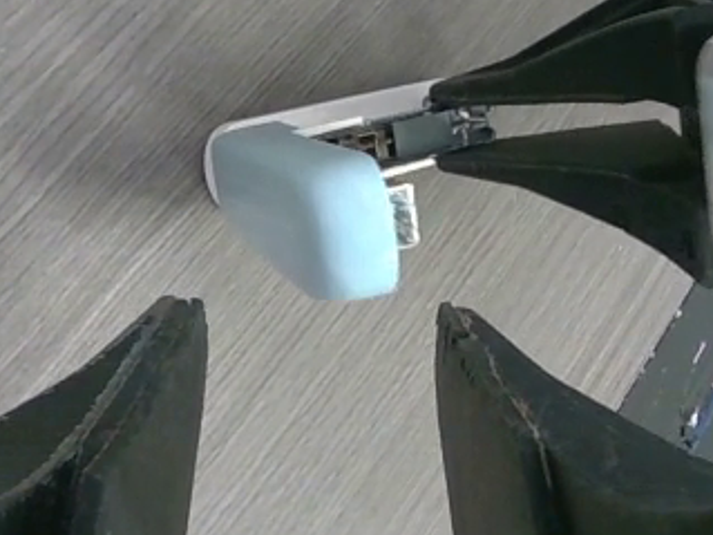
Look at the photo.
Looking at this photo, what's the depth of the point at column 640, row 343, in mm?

419

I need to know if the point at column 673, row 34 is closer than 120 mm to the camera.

no

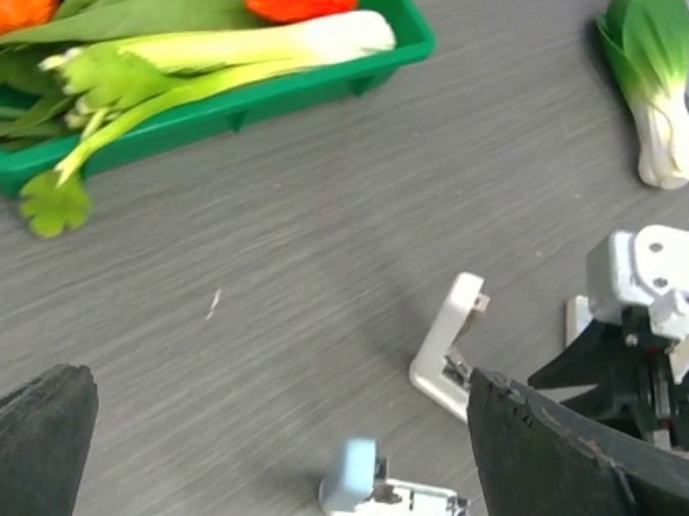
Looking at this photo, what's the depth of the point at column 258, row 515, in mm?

390

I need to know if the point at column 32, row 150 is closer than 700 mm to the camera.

yes

